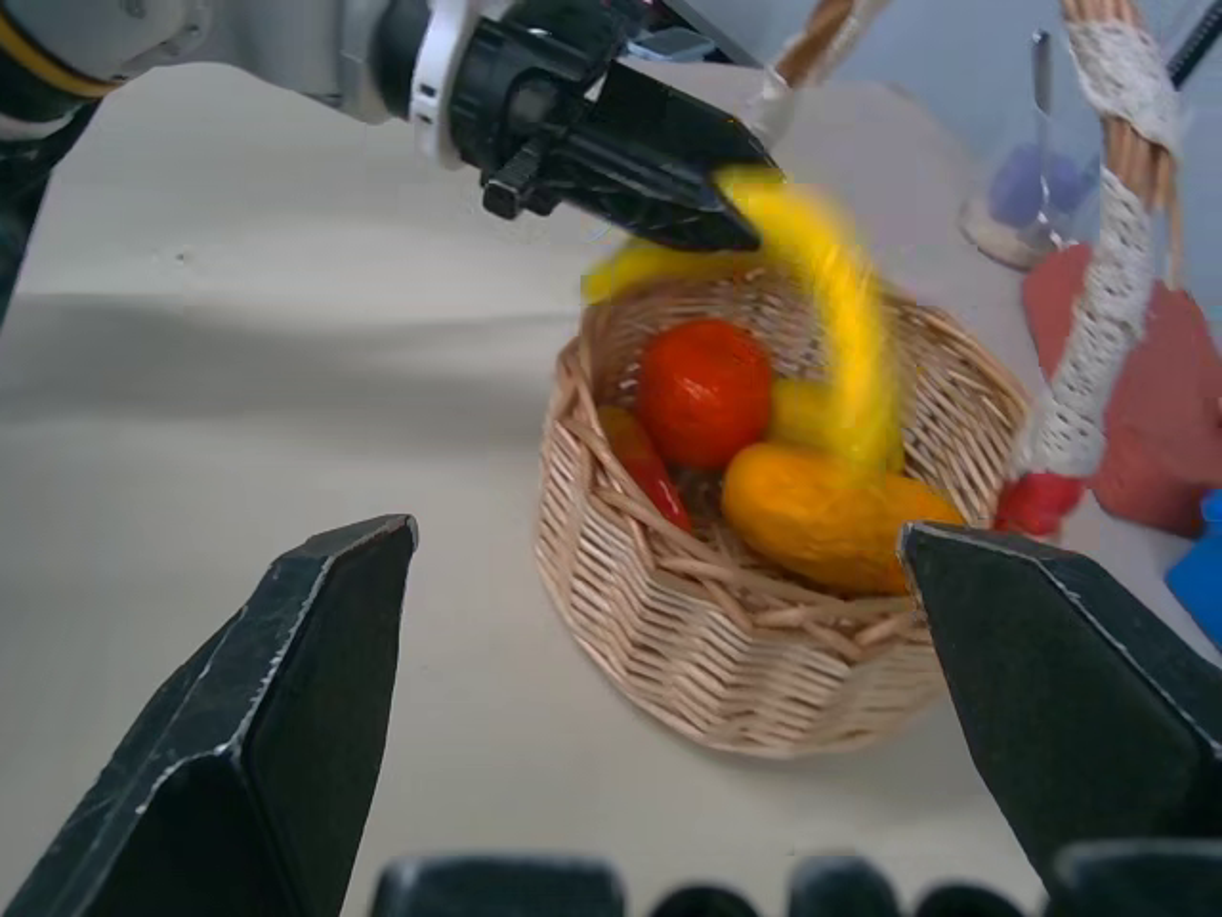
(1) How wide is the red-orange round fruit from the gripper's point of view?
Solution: A gripper closing on the red-orange round fruit needs an opening of about 0.060 m.
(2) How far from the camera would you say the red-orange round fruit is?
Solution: The picture puts the red-orange round fruit at a depth of 0.330 m.
